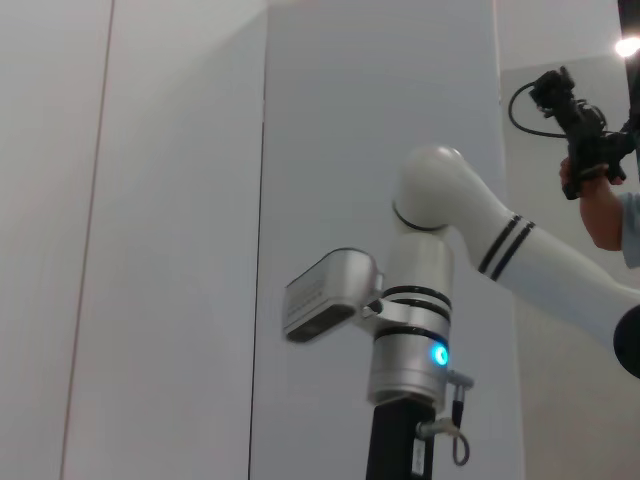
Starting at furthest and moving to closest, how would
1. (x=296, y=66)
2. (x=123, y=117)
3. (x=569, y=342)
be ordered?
(x=569, y=342) → (x=296, y=66) → (x=123, y=117)

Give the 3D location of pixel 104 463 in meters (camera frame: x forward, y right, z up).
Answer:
(0.584, -0.198, -0.210)

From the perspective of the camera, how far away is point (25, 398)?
1.655 feet

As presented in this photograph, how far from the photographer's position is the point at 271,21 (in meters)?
1.083

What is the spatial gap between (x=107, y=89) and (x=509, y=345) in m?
0.604

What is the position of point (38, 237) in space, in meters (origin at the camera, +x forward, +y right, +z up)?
(0.537, -0.240, 0.005)

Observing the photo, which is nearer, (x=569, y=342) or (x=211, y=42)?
(x=211, y=42)

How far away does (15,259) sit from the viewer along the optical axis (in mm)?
511

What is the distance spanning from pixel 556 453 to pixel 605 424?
0.529ft

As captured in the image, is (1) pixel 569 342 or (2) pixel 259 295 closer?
(2) pixel 259 295

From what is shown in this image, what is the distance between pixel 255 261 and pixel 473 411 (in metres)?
0.382

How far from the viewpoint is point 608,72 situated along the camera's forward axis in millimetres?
1880

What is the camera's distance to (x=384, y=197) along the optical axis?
940 millimetres

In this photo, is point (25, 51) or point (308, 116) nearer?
point (25, 51)

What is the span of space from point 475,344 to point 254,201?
394 millimetres

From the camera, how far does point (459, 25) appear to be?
100.2 centimetres

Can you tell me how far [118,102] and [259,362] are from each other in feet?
1.403

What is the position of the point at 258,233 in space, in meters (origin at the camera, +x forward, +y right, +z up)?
(0.962, -0.087, 0.015)

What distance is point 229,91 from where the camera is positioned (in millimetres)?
918

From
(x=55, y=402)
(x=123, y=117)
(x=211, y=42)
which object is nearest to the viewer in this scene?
(x=55, y=402)

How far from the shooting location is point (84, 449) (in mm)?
561

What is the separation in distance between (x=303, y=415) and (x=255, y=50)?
59.7cm

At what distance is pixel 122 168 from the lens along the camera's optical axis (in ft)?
2.158
